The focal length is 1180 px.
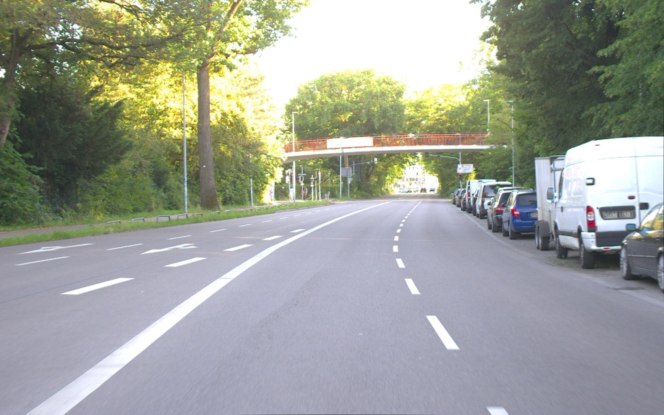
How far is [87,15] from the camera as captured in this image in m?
39.7

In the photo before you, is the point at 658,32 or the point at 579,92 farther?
the point at 579,92

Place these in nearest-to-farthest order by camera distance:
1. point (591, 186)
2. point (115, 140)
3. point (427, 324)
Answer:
point (427, 324), point (591, 186), point (115, 140)

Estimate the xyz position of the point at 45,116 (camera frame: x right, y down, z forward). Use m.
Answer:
(-11.78, -3.57, 49.01)

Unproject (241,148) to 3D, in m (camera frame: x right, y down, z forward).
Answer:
(-5.85, -3.62, 78.88)

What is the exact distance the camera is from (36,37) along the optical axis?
42.8m

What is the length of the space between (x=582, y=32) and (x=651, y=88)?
64.6 feet

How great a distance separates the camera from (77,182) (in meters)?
51.1

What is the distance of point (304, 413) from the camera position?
8080 millimetres

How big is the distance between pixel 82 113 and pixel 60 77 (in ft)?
7.31

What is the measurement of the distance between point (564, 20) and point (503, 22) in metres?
5.00

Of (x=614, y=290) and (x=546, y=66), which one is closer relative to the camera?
(x=614, y=290)

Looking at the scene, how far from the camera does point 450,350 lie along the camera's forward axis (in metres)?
11.3

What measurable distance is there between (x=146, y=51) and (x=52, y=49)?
357 cm

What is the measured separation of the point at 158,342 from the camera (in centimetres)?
1166

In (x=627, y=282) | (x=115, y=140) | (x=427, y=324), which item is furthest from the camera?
(x=115, y=140)

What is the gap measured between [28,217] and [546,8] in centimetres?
1978

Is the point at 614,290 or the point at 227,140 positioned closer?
the point at 614,290

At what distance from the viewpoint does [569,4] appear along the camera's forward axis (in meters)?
40.9

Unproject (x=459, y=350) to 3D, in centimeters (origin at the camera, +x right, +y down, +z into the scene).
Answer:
(123, 139, 1128)

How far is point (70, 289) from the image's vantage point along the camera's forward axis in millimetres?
17014

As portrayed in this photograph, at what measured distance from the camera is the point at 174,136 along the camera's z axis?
241ft

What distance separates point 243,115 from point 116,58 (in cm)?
3399
